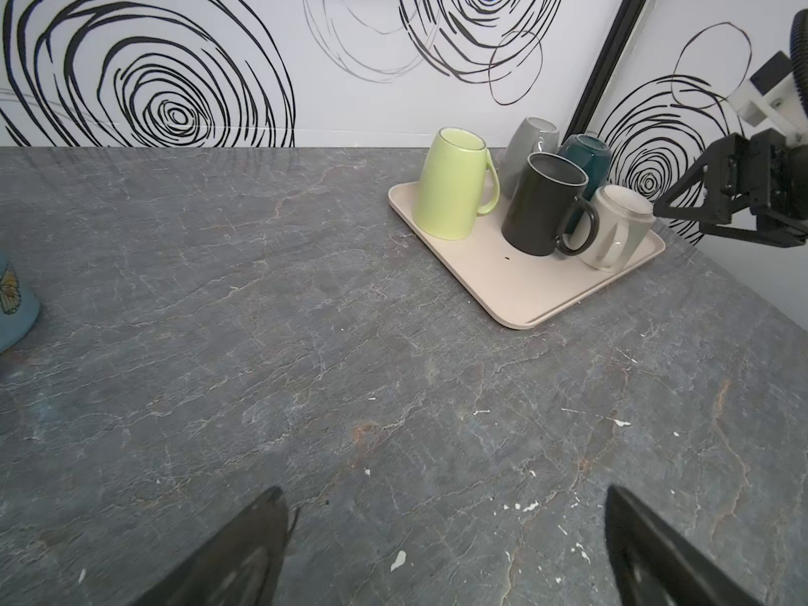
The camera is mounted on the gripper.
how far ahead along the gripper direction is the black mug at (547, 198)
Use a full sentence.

The axial distance from the jaws to the black mug at (547, 198) is 35.5 centimeters.

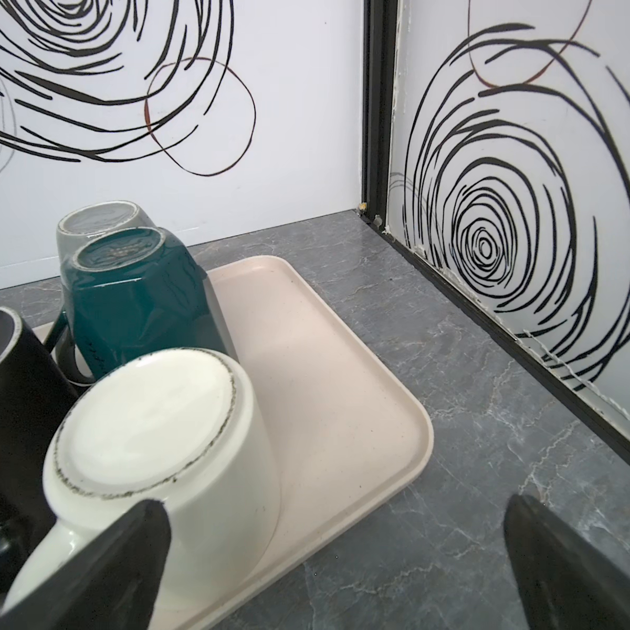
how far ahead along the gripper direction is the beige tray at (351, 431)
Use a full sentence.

The axial distance from the jaws to the beige tray at (351, 431) is 10.9 centimeters.

